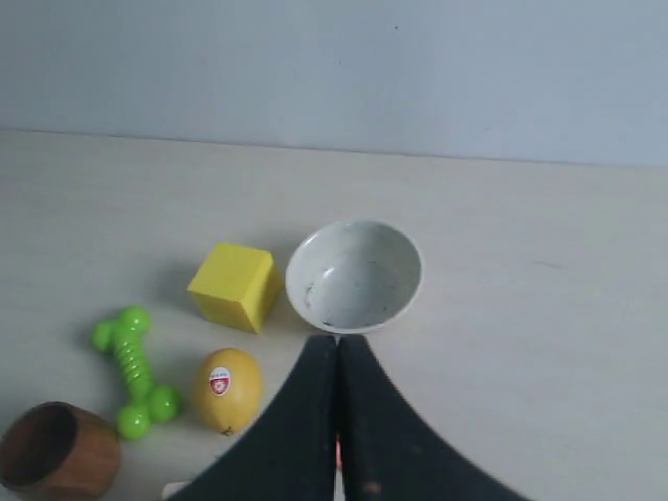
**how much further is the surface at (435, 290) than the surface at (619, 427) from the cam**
10.3 cm.

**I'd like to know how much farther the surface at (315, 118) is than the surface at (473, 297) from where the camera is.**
13.2 cm.

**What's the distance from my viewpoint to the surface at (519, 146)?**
57.3 cm.

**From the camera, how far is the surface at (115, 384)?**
50.0 cm.

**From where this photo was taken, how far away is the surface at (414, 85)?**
54.5 cm.

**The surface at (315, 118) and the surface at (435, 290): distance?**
26.1 cm.

